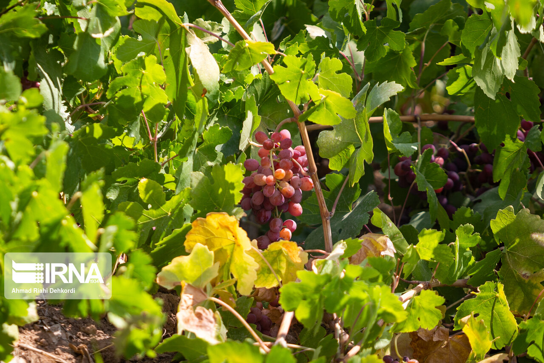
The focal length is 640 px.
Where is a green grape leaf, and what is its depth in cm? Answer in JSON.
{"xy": [491, 313], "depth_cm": 88.1}
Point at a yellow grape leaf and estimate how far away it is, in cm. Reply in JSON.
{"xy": [225, 248], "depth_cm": 76.8}
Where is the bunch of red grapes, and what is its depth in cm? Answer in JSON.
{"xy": [276, 185], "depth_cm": 90.7}
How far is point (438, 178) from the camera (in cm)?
114.7
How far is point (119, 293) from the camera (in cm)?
58.2
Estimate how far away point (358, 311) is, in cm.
69.5
